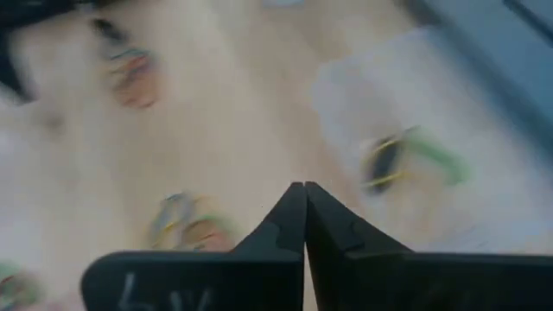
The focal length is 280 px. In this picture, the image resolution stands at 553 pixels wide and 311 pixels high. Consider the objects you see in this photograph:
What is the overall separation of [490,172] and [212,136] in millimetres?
307

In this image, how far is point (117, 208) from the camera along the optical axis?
0.311m

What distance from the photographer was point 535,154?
0.971 feet

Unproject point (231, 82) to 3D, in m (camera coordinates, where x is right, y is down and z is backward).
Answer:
(-0.056, -0.094, -0.365)

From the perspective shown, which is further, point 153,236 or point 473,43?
point 473,43

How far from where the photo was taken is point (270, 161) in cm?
31.8

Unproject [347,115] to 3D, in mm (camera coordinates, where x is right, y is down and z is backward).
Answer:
(87, -47, -333)

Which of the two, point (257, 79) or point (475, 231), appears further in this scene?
point (257, 79)

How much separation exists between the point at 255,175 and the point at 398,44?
256mm

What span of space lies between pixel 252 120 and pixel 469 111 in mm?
252

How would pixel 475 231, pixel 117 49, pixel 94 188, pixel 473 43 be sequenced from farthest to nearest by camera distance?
pixel 117 49 > pixel 473 43 > pixel 94 188 > pixel 475 231

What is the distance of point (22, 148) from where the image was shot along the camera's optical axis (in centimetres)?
35.1

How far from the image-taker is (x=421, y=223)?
0.279 meters

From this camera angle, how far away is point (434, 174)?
297 millimetres

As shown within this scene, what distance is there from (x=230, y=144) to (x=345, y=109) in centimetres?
14.3

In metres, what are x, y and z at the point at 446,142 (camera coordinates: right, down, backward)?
(0.190, -0.013, -0.309)

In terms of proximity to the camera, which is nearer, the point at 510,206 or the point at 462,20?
the point at 510,206

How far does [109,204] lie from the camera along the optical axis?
313 millimetres

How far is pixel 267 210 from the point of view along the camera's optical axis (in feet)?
0.974

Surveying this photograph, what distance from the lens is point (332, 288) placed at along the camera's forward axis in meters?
0.071

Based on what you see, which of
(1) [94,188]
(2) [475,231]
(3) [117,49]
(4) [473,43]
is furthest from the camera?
(3) [117,49]

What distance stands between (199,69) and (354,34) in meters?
0.216

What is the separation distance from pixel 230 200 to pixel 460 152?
256mm
